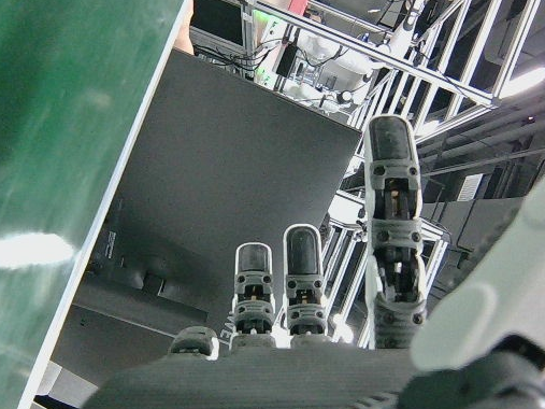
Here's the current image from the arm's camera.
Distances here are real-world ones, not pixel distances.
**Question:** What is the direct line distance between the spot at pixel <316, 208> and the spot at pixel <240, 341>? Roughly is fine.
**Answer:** 33 cm

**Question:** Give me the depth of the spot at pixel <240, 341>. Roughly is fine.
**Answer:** 21 cm

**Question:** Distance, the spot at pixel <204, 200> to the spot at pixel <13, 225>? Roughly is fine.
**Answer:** 41 cm

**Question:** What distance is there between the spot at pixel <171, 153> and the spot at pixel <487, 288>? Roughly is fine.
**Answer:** 50 cm

